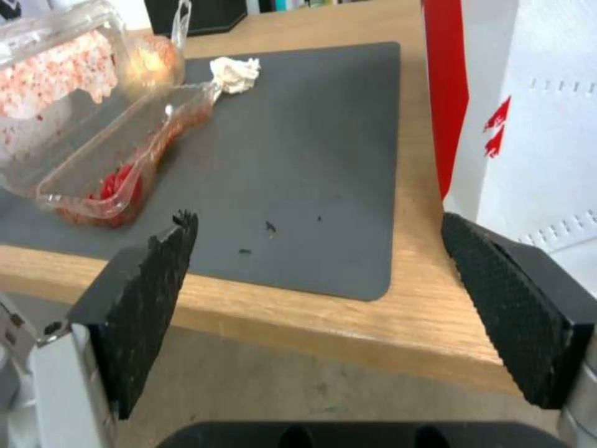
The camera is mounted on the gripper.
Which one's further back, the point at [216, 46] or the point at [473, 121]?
the point at [216, 46]
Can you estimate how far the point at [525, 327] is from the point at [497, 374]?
10.9 centimetres
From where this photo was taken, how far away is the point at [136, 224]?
29.0 centimetres
